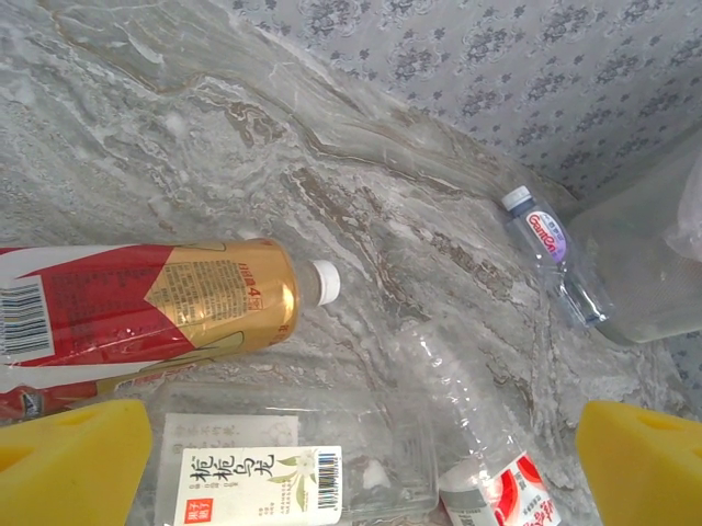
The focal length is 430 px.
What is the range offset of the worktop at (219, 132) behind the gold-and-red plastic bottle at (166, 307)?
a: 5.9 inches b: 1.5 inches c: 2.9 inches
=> a
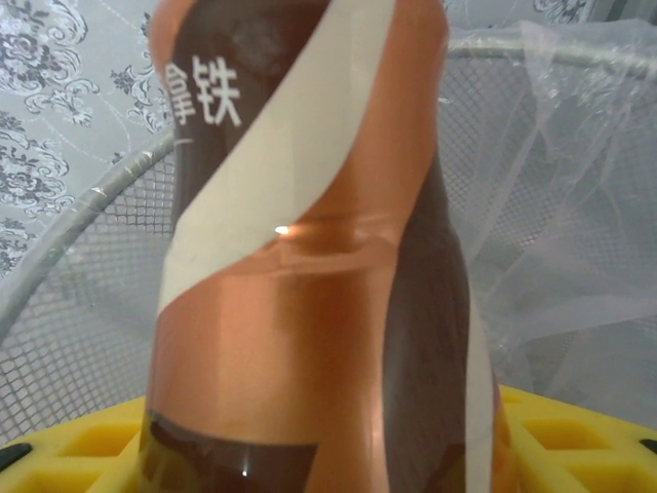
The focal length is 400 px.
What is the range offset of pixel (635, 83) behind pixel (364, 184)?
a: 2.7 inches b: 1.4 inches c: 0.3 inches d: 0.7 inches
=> a
